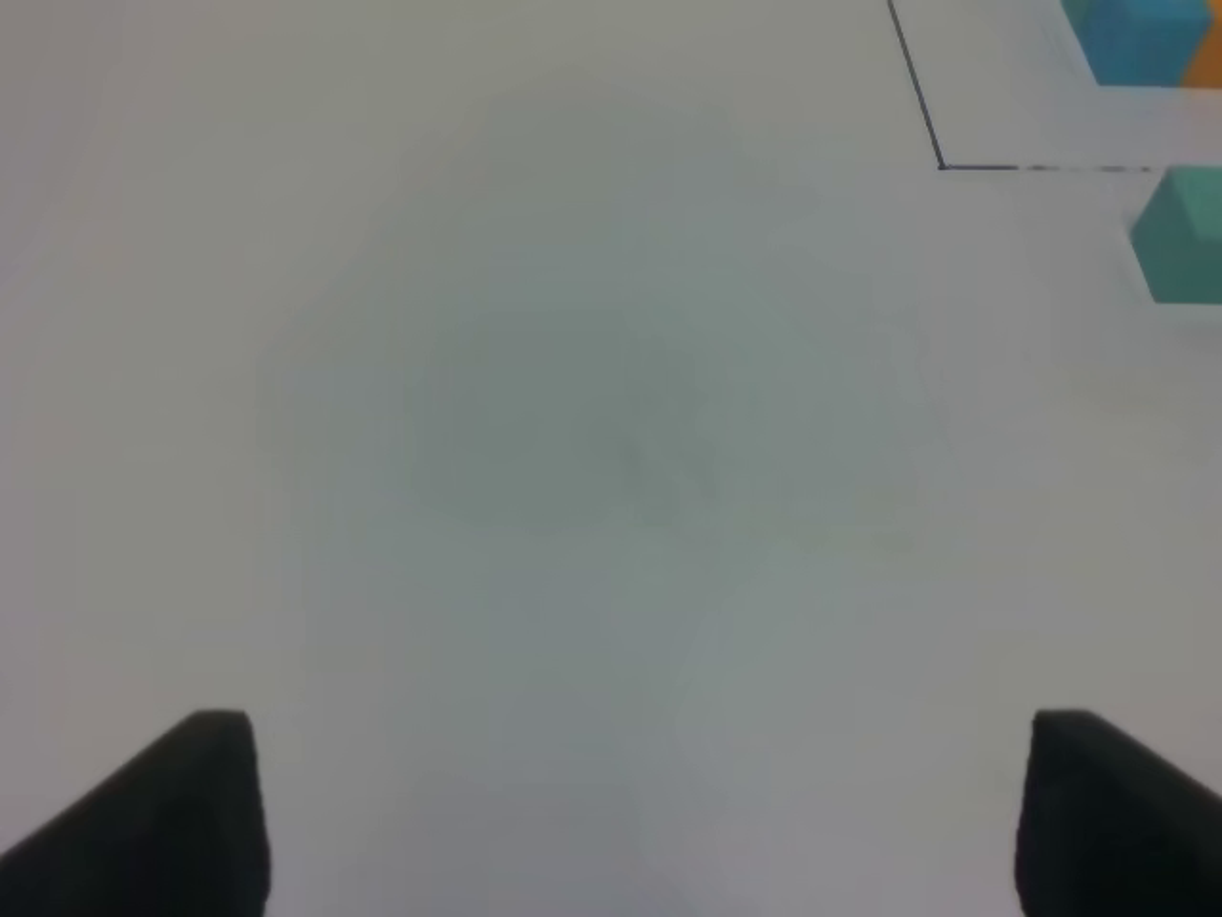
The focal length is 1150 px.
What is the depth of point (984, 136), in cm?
53.9
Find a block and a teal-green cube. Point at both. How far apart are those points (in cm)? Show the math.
Block: at (1138, 42), depth ≈ 55.6 cm
Teal-green cube: at (1177, 234), depth ≈ 48.0 cm
Gap in the image plane ≈ 10.7 cm
Depth gap = 55.6 - 48.0 = 7.6 cm
Straight-line distance = √(gap in the image plane² + depth gap²) = √(10.7² + 7.6²) = 13.1 cm
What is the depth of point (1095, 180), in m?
0.528
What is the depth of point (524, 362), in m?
0.442
